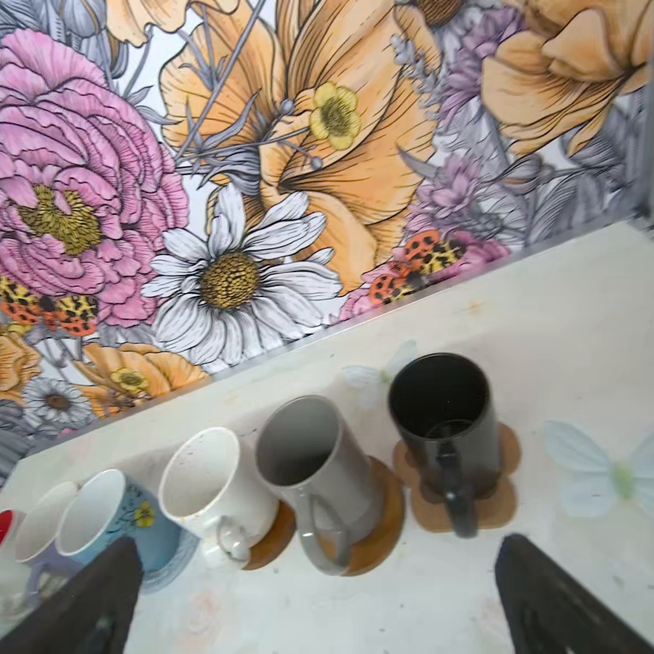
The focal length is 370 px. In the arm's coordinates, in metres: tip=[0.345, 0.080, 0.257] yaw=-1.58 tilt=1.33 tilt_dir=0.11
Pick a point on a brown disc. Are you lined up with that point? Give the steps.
Brown disc: pixel (276, 538)
Going straight down, the gripper lands: below the picture
Gap right in the picture: about -0.160 m
Gap up in the picture: about 0.121 m
Picture right, in the arm's axes = (cos(yaw), sin(yaw)) = (cos(-1.58), sin(-1.58)) = (-0.009, -1.000)
Picture up, in the arm's axes = (-sin(yaw), cos(yaw)) = (1.000, -0.009)
Move = gap right * picture right + gap up * picture up = -0.160 * (-0.009, -1.000) + 0.121 * (1.000, -0.009) = (0.122, 0.159) m
New position = tip + move = (0.345, 0.080) + (0.122, 0.159) = (0.467, 0.239) m
Distance to move = sqrt(0.122^2 + 0.159^2) = 0.200 m
Lined up (within 0.02 m)? 0.200 >= 0.02, so no
